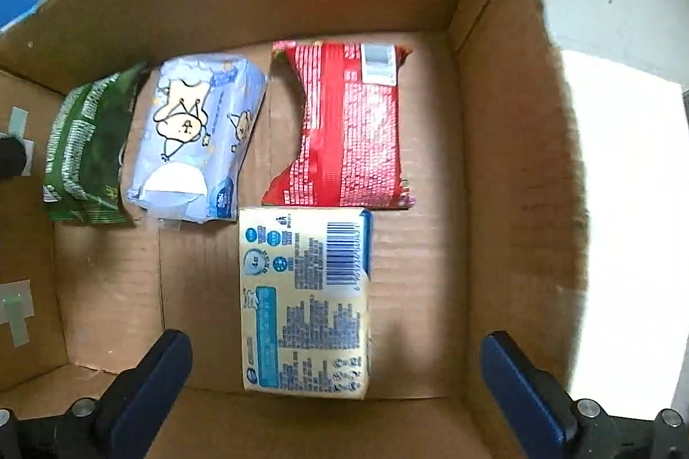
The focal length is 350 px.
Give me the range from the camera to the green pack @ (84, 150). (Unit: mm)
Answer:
182
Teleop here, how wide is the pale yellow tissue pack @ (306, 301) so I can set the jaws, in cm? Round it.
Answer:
7
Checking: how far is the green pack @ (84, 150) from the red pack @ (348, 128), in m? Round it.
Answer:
0.17
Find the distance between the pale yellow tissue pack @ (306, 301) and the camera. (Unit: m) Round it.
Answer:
0.17
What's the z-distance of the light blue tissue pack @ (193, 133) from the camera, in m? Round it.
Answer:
0.19
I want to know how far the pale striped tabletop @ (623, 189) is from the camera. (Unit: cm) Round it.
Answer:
16
